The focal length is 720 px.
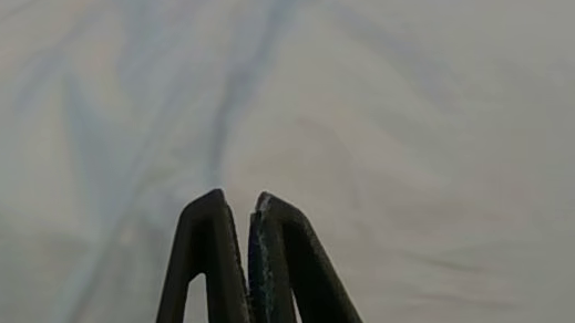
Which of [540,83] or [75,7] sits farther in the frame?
[75,7]

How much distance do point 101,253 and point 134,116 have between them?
9.7cm

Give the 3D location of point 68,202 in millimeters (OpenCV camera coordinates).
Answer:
(-115, 21, 367)

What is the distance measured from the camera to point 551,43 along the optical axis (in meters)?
0.43

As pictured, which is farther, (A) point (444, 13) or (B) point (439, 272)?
(A) point (444, 13)

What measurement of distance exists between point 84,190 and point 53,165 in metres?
0.03

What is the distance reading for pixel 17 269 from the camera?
0.34 m

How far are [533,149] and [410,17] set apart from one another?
117mm

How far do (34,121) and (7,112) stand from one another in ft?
0.06

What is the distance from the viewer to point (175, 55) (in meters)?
0.48

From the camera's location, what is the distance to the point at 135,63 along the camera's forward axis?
0.47 m

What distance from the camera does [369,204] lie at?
0.33 metres

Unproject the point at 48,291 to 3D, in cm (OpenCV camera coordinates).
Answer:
(-11.9, 6.4, 34.1)

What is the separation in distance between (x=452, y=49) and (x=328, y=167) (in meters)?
0.12

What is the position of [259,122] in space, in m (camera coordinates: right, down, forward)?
(-0.014, -0.018, 0.345)

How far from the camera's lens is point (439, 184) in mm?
343

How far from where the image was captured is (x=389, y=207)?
33.0cm

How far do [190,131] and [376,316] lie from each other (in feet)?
0.51

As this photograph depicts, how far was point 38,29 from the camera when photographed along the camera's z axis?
1.686 feet

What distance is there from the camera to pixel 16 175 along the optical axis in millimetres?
377
